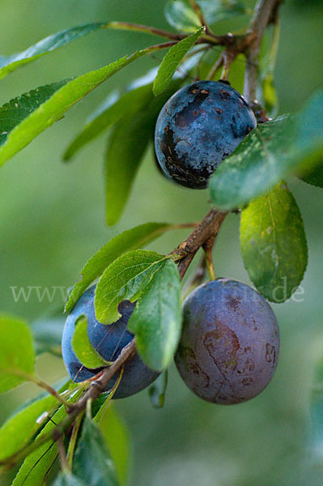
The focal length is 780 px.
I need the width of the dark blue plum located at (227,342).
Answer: Approximately 2.3 cm.
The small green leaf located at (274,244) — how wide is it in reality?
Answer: Just about 1.6 cm.
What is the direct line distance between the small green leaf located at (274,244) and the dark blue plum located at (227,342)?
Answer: It's about 2.8 cm.
